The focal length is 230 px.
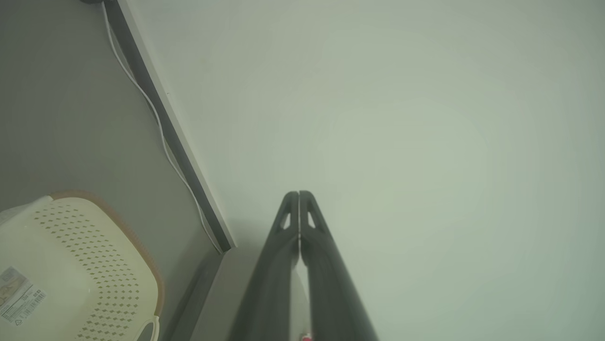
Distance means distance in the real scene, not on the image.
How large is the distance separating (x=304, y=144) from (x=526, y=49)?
0.587m

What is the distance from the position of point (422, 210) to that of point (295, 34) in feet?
2.168

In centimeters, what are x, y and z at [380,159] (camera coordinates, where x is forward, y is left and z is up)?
(70.2, -23.0, 6.2)

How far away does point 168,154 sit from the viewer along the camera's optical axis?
0.729 m

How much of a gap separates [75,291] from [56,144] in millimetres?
287

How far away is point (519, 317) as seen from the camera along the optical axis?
1020 millimetres

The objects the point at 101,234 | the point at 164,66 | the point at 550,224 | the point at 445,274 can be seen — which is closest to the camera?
the point at 101,234

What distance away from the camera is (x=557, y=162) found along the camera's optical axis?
25.07 inches

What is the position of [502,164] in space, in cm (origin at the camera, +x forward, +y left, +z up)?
(66.6, -58.6, 4.5)

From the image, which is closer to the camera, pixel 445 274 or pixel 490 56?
pixel 490 56

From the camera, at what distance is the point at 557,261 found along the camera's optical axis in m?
0.813

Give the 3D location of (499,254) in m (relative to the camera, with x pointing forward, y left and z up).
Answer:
(0.836, -0.729, -0.280)

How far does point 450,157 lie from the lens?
0.675 meters

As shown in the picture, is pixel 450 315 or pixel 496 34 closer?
pixel 496 34

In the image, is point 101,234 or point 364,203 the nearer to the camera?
point 101,234

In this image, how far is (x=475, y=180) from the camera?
702mm

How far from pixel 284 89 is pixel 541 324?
1.576 m

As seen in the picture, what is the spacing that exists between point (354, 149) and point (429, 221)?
391 millimetres

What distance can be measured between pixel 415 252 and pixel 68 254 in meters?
1.004

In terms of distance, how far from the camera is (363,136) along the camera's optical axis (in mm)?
669

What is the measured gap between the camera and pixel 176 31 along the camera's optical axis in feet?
1.864

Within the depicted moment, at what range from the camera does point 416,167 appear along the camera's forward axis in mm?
703

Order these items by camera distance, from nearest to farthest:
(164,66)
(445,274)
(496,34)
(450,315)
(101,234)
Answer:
(101,234), (496,34), (164,66), (445,274), (450,315)
